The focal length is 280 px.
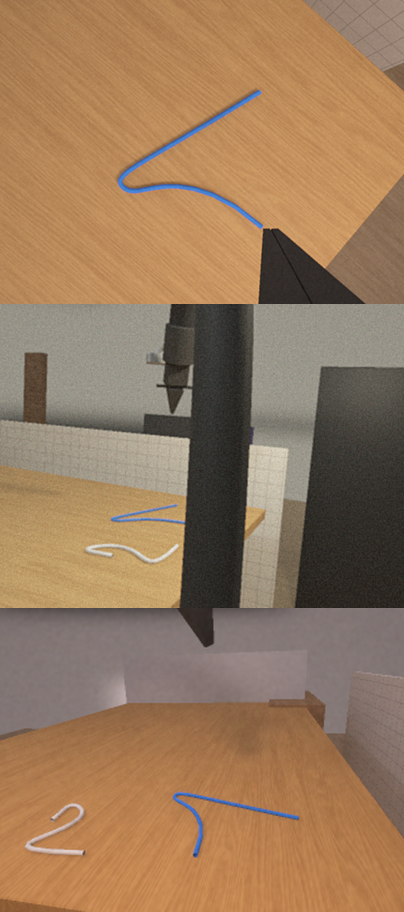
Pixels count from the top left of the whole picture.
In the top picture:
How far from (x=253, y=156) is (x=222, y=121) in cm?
6.5

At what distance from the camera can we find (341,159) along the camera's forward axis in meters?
0.383

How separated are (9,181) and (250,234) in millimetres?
329

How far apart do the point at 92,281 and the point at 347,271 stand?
1244 mm

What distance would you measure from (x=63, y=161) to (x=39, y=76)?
11.8 centimetres

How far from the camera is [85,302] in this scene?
0.370 metres

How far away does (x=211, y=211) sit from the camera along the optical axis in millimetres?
376

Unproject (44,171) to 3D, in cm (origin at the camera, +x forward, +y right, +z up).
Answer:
(36.8, -20.9, -2.6)

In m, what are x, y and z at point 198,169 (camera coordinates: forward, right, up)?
(0.375, -0.005, -0.024)

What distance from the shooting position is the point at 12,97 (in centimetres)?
36.6

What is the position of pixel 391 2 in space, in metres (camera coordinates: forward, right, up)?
(0.588, 0.406, 0.319)

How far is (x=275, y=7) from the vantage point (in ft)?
1.245

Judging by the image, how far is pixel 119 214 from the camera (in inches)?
14.62

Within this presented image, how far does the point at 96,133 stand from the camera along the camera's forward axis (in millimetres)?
370

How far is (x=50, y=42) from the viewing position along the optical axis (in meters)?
0.368

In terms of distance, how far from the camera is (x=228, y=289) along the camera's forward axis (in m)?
0.377

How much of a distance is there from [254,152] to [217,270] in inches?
6.59

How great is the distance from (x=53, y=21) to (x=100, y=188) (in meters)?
0.232
